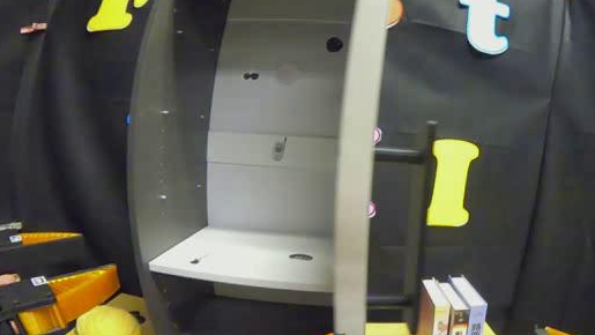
Prompt: How far is the spot at (198, 103) away from the cabinet at pixel (240, 128)? In meters, please.
Response: 0.118 meters

Prompt: Judge whether the cabinet at pixel (240, 128) lies more than 1.9 meters away from the camera. Yes or no?
Response: No

Prompt: depth of the spot at (283, 151)
In meters, please.
Response: 0.805 meters

Prompt: Which is at a greater distance from the camera, the spot at (198, 103) or the spot at (526, 215)?
Response: The spot at (526, 215)

Prompt: what depth is the spot at (489, 237) at
In meters, please.
Response: 0.966 meters

Prompt: Let me check the distance from the spot at (526, 215) to the spot at (466, 71). In meters, please.
Response: 0.529 meters

